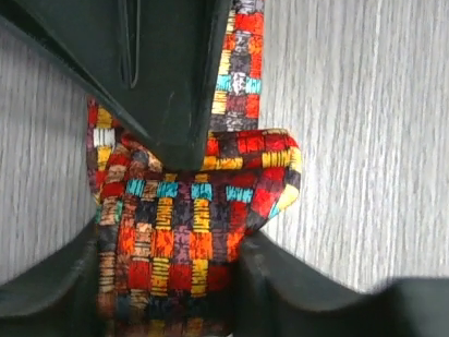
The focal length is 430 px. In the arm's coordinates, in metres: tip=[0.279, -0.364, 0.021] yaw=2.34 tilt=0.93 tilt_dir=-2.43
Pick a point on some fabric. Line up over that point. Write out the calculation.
Fabric: pixel (172, 228)
Where the gripper would land: (174, 217)
Offset right in the picture ≈ -0.002 m
Offset up in the picture ≈ -0.001 m
Picture right, in the arm's axes = (cos(yaw), sin(yaw)) = (cos(2.34), sin(2.34)) = (-0.696, 0.718)
Picture up, in the arm's axes = (-sin(yaw), cos(yaw)) = (-0.718, -0.696)
Move = offset right × picture right + offset up × picture up = -0.002 × (-0.696, 0.718) + (-0.001) × (-0.718, -0.696) = (0.002, -0.001) m
New position = tip + move = (0.279, -0.364) + (0.002, -0.001) = (0.281, -0.365) m
Distance to move = √(0.002² + (-0.001)²) = 0.002 m
Lined up before the move (within 0.02 m)? 0.002 < 0.02, so yes
